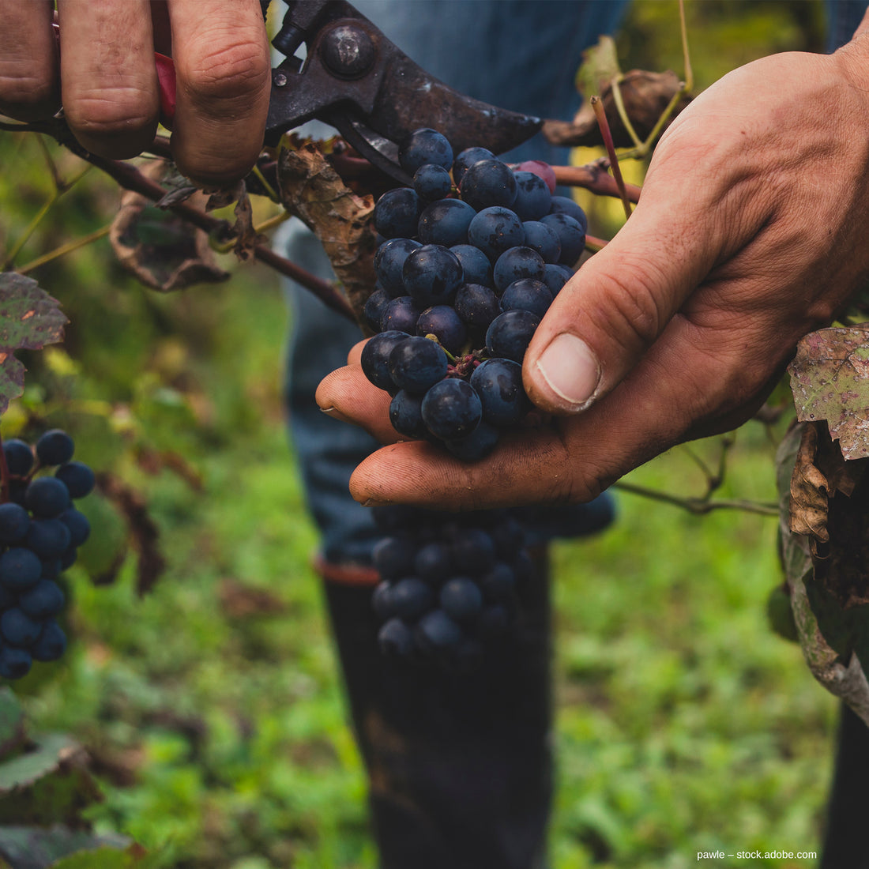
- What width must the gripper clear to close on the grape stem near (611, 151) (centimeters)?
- 0.3 centimeters.
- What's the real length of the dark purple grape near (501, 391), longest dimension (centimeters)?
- 2.1 centimeters.
